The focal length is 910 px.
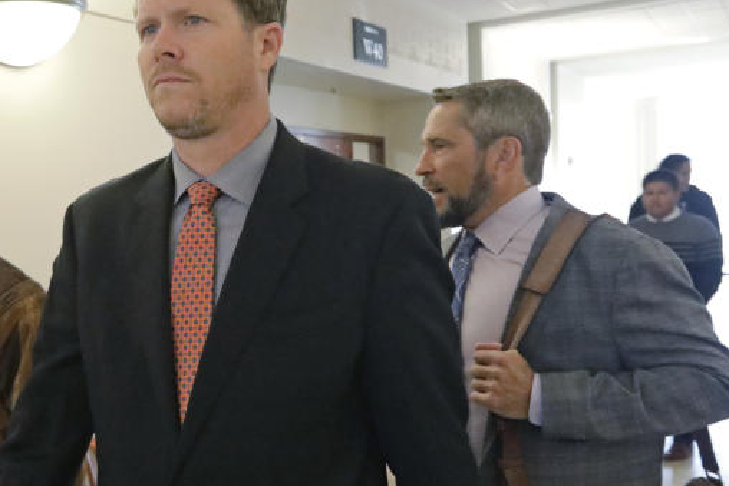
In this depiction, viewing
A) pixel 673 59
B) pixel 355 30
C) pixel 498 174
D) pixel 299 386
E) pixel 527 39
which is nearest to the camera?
pixel 299 386

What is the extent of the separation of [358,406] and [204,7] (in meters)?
0.53

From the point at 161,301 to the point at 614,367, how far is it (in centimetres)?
89

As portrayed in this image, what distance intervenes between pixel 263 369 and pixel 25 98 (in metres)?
3.03

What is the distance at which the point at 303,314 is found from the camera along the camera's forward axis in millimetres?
1084

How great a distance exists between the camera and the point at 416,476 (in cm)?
113

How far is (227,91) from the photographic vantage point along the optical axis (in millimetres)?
1144

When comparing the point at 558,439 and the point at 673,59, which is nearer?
the point at 558,439

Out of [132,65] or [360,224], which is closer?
[360,224]

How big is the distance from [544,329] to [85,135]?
2914mm

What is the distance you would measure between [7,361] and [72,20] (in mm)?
2026

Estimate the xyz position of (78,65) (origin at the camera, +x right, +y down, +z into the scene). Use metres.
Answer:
(-1.27, -0.79, 3.99)

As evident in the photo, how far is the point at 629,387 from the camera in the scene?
1576 millimetres

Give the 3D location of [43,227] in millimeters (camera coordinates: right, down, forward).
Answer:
(-1373, -70, 3796)

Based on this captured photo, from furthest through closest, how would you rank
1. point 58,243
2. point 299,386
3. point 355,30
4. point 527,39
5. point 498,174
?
1. point 527,39
2. point 355,30
3. point 58,243
4. point 498,174
5. point 299,386

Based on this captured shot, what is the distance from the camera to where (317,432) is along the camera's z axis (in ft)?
3.55

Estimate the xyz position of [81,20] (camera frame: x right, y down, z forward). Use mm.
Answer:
(-1253, -979, 4006)

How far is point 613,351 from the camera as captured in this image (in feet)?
5.39

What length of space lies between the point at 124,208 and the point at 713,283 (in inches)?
186

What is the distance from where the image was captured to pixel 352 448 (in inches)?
44.2

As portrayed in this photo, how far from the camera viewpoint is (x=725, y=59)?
46.0ft

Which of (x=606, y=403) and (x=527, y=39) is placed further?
(x=527, y=39)

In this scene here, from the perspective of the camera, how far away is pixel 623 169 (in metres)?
18.2
